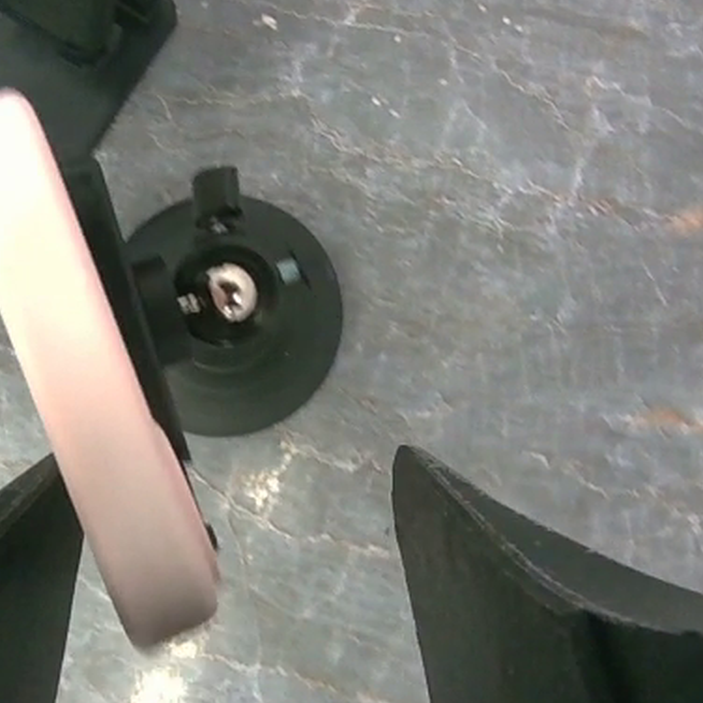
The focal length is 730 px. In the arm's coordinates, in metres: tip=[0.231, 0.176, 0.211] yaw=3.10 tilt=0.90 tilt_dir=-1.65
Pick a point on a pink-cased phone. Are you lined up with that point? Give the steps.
Pink-cased phone: at (118, 466)
Spot straight below the gripper: (227, 416)
Error right in the picture: about -0.019 m
Error up in the picture: about 0.003 m
Picture right, in the arm's axes = (cos(yaw), sin(yaw)) = (cos(3.10), sin(3.10)) = (-0.999, 0.042)
Picture up, in the arm's axes = (-sin(yaw), cos(yaw)) = (-0.042, -0.999)
Move = error right * picture right + error up * picture up = -0.019 * (-0.999, 0.042) + 0.003 * (-0.042, -0.999) = (0.019, -0.004) m
New position = tip + move = (0.231, 0.176) + (0.019, -0.004) = (0.250, 0.172) m
Distance to move = sqrt(0.019^2 + (-0.004)^2) = 0.019 m
Lined up (within 0.02 m)? 0.019 < 0.02, so yes
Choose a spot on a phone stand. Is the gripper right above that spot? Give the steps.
Phone stand: at (81, 27)
Spot straight below the gripper: (227, 416)
Error right in the picture: about -0.055 m
Error up in the picture: about 0.146 m
Picture right, in the arm's axes = (cos(yaw), sin(yaw)) = (cos(3.10), sin(3.10)) = (-0.999, 0.042)
Picture up, in the arm's axes = (-sin(yaw), cos(yaw)) = (-0.042, -0.999)
Move = error right * picture right + error up * picture up = -0.055 * (-0.999, 0.042) + 0.146 * (-0.042, -0.999) = (0.049, -0.148) m
New position = tip + move = (0.231, 0.176) + (0.049, -0.148) = (0.280, 0.028) m
Distance to move = sqrt(0.049^2 + (-0.148)^2) = 0.156 m
Lined up (within 0.02 m)? 0.156 >= 0.02, so no
